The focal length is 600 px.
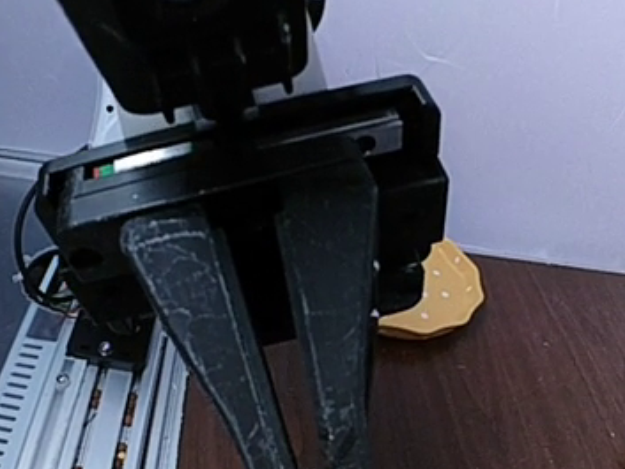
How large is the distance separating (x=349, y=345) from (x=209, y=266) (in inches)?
1.28

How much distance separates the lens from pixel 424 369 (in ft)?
1.820

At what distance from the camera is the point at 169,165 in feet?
0.445

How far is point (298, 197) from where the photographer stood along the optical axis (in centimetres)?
12.7

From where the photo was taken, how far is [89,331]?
19.36 inches

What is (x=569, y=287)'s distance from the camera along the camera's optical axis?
0.713m

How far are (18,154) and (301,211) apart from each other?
26.41 inches

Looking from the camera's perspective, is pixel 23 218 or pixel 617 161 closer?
pixel 23 218

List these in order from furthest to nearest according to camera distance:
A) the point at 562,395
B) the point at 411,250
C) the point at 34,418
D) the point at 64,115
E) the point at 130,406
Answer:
the point at 64,115
the point at 562,395
the point at 130,406
the point at 34,418
the point at 411,250

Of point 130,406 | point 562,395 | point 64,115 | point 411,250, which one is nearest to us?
point 411,250

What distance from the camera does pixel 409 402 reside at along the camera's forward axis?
51.8 centimetres

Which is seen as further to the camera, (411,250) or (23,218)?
(23,218)

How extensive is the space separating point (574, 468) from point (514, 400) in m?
0.090

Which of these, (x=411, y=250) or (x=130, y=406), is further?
(x=130, y=406)

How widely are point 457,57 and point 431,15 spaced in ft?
0.200

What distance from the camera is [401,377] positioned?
54.2cm

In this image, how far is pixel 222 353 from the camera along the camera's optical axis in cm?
11.4

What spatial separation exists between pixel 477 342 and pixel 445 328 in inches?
1.84

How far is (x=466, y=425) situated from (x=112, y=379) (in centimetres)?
30.8

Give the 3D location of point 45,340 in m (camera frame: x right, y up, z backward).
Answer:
(-0.230, -0.093, -0.479)

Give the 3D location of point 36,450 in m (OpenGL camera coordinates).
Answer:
(-0.204, -0.162, -0.395)

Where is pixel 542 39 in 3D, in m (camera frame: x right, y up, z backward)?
(0.271, 0.227, -0.646)

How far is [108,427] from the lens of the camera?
0.432 m
